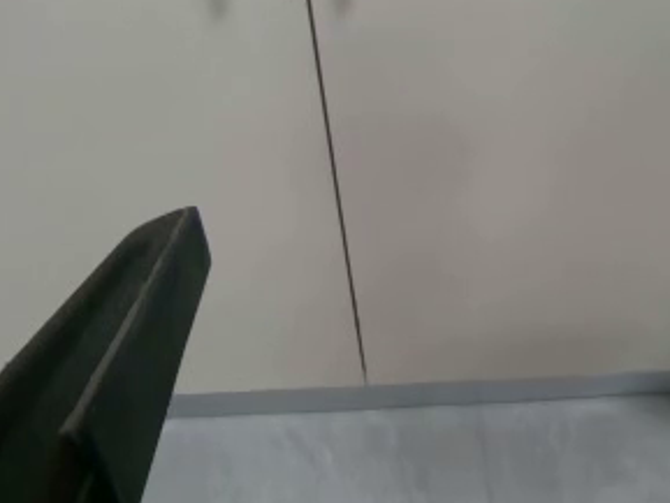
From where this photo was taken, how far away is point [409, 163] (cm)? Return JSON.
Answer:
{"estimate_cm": 59.4}
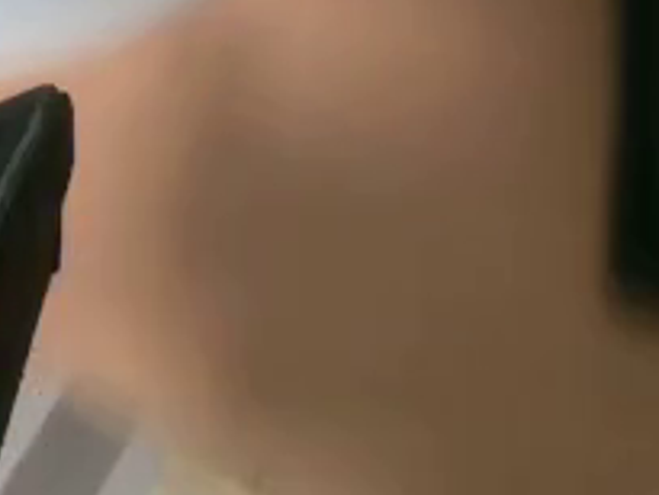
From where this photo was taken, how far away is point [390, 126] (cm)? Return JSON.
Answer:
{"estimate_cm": 21.3}
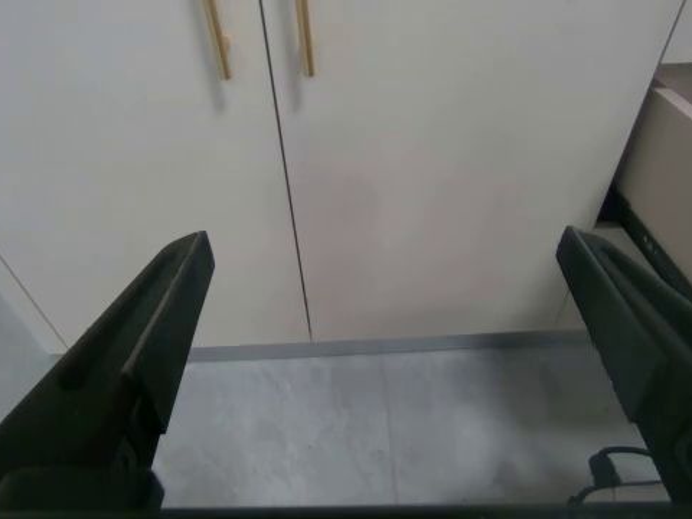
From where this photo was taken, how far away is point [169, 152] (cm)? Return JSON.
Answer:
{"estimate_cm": 52.7}
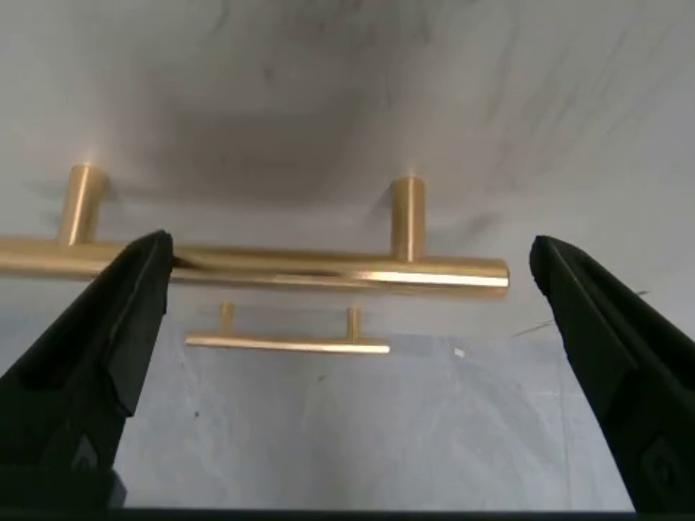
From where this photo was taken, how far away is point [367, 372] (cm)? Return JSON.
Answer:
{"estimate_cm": 53.2}
